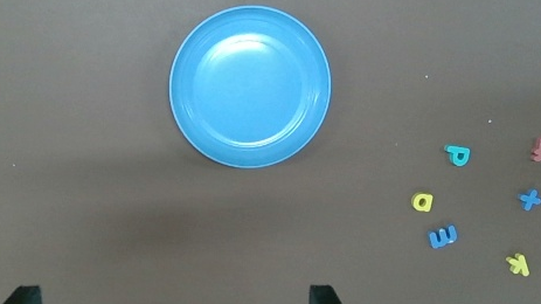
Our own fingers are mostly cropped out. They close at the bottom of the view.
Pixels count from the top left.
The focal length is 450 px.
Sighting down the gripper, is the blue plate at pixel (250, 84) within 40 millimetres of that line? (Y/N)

N

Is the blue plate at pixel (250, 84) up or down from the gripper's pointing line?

up

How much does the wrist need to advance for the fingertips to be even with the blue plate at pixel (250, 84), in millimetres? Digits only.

410

